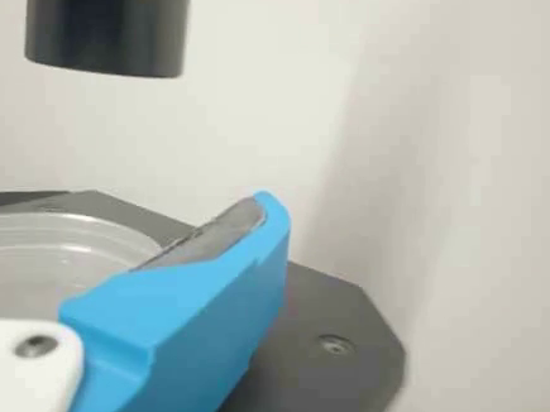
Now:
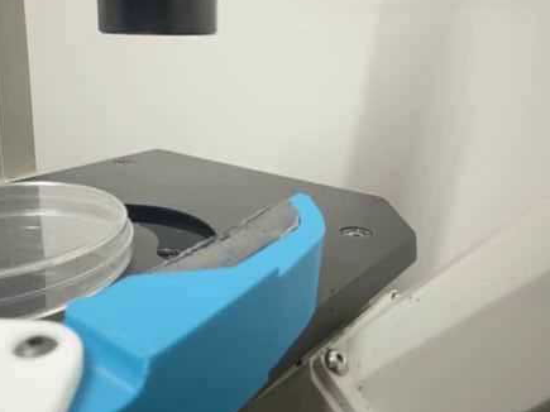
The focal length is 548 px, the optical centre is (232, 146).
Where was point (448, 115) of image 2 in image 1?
[428, 123]
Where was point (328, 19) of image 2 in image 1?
out of view
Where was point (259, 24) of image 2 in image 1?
out of view
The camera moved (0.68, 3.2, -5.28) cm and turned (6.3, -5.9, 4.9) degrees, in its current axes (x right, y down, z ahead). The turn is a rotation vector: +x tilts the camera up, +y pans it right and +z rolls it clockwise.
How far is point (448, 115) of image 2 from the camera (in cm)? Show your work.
Same point in image 1: (428, 123)
Lens distortion: small
Without the rotation = (428, 123) rotated by (-6.3, 5.9, -4.9) degrees = (494, 164)
Parallax in y = 164 - 115 = 49 px
Pixels from centre = 164 - 146 = 18 px
Depth = (focal length * move down - pixels from centre * move ahead) / parallax = (548 * 3.2 - 18 * (-5.28)) / 49 = (1753.6 - (-95.04)) / 49 = 1848.64 / 49 = 37.7 cm
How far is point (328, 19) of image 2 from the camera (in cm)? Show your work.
Same point in image 1: out of view, so can't triangulate
Depth by eye ~ 40.8 cm
